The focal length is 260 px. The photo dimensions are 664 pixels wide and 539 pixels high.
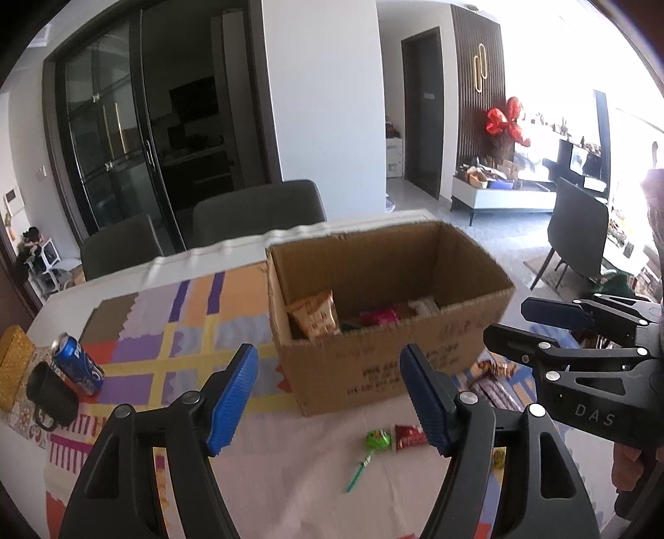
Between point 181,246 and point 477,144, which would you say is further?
point 477,144

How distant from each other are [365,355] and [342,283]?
14.7cm

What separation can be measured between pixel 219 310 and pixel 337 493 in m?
0.354

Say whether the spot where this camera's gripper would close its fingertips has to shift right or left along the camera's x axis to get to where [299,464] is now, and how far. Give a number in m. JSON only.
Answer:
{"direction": "left", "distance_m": 0.031}

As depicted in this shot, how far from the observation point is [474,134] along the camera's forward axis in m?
1.912

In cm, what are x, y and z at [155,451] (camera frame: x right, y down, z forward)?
(-22.5, 21.9, 21.7)

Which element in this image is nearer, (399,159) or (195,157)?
(195,157)

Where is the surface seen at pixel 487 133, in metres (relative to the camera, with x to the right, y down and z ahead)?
(1.608, -1.510, 1.890)

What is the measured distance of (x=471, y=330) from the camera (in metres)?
0.216

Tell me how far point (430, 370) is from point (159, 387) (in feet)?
1.252

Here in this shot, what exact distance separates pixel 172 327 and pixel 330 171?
1168mm

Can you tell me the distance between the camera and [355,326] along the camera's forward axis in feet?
1.183

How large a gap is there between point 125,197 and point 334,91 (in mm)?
1420

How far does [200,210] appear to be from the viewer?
0.622m

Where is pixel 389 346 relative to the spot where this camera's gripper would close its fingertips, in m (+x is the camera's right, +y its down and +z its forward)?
(0.049, 0.017, 0.067)

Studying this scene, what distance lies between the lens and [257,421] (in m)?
0.266

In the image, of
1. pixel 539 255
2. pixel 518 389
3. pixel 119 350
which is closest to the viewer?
pixel 518 389

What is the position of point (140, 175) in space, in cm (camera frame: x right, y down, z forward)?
(-129.0, -73.3, 128.0)

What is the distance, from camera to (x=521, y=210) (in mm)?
2095

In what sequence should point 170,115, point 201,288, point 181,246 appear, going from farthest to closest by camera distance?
point 170,115
point 181,246
point 201,288

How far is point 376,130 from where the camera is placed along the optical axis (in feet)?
3.933

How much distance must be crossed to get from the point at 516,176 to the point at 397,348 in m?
2.810

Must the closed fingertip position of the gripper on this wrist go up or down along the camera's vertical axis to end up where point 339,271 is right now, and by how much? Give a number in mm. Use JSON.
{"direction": "up", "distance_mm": 48}

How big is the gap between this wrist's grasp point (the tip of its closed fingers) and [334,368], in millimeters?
82

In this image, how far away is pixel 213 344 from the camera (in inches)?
14.36

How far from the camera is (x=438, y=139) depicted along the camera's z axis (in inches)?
95.75

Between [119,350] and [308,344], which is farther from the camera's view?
[119,350]
